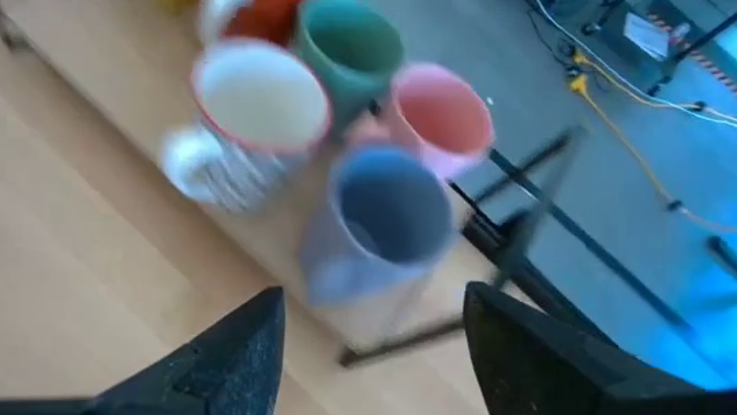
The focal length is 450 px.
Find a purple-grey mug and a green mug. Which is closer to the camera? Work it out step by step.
Purple-grey mug: at (381, 228), depth ≈ 33.7 cm
Green mug: at (348, 40), depth ≈ 37.2 cm
Depths: 33.7 < 37.2
Closer to the camera: purple-grey mug
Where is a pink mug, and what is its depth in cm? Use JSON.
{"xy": [436, 116], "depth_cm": 36.7}
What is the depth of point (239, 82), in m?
0.27
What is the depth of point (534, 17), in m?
2.30
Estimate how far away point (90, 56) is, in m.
0.36
